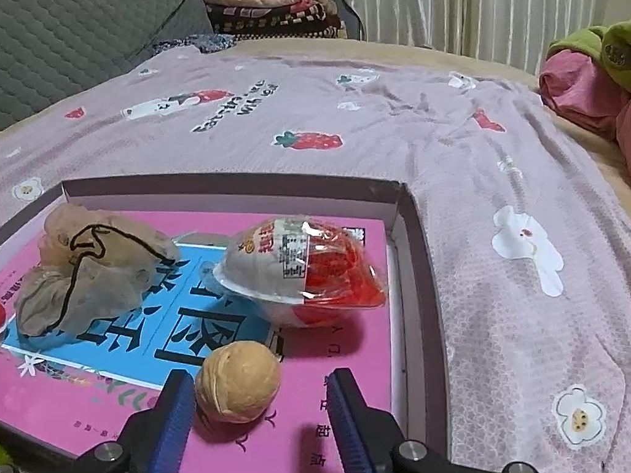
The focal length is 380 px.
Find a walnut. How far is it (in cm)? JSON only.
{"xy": [237, 379], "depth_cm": 12.8}
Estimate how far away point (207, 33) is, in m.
1.539
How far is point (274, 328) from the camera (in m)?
0.186
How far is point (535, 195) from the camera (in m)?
0.286
